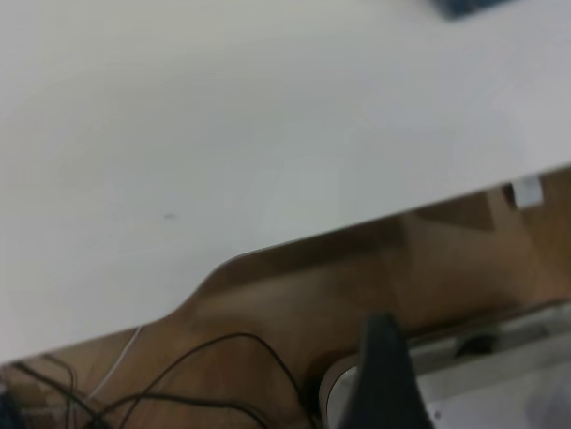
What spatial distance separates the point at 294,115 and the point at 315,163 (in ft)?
0.116

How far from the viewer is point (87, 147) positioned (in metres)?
0.367

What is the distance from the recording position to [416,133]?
382 millimetres

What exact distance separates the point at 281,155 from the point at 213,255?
79 mm

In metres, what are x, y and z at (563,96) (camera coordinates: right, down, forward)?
(0.188, -0.080, 0.393)

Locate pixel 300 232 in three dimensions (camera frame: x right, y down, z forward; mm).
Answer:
(10, 11, 367)

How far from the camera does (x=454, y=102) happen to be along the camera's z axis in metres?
0.388

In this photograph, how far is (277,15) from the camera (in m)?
0.395

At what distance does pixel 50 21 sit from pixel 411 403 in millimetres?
363

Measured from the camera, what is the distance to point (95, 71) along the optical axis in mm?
373

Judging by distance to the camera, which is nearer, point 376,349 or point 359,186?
point 376,349

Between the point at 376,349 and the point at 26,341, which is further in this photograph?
the point at 26,341

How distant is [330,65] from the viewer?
39.0cm

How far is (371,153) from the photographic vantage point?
14.89 inches

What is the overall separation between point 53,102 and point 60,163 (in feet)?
0.130

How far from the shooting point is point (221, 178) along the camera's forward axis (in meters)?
0.371

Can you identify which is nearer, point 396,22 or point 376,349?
point 376,349

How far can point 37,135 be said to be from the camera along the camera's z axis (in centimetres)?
36.6

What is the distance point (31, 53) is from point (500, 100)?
0.307 meters

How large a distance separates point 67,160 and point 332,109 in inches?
6.82

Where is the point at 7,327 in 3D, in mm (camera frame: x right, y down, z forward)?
(-166, 67, 347)
